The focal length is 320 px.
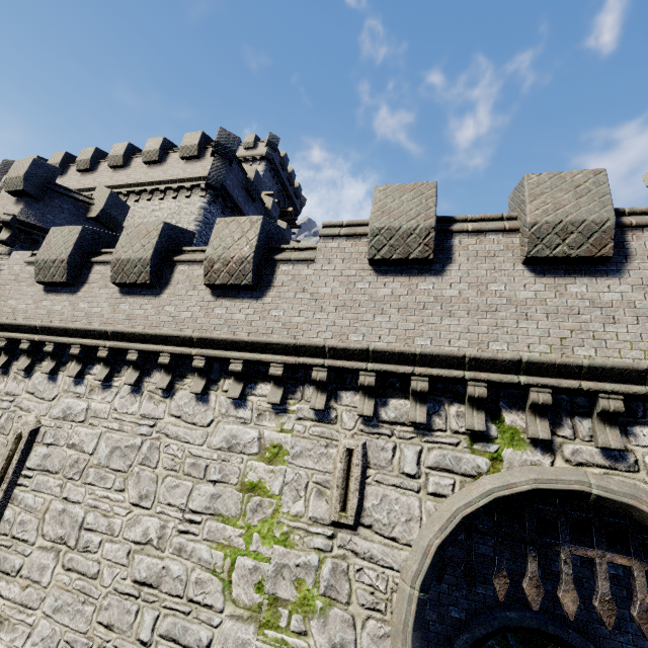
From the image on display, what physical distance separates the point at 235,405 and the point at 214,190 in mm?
16705

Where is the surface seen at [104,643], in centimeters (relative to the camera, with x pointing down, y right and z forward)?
(619, -425, 628)

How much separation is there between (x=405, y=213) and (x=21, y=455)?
11160 mm

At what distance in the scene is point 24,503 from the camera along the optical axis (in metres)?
7.88

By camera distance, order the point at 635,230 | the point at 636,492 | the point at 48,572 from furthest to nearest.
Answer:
the point at 48,572 > the point at 635,230 > the point at 636,492

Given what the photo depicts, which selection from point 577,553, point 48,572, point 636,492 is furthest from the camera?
point 48,572

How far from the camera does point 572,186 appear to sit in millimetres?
6102

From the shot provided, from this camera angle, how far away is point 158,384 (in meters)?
7.91

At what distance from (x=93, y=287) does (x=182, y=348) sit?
3.94m

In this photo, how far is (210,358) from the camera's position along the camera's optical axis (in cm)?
773

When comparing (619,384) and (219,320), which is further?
(219,320)

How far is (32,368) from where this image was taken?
9492mm

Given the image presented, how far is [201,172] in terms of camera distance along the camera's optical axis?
19.8 m

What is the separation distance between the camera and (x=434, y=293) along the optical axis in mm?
6586

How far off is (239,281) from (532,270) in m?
6.17

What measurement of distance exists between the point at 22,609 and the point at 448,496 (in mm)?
9248

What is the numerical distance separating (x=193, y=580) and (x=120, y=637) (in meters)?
1.75

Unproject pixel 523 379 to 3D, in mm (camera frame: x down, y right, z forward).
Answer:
(965, 3496, 5664)

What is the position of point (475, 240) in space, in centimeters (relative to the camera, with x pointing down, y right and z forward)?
(-175, 317, 678)

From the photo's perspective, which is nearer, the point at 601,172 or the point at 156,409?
the point at 601,172

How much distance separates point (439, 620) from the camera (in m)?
7.04

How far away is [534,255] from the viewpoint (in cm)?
605

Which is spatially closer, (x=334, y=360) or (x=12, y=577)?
(x=334, y=360)
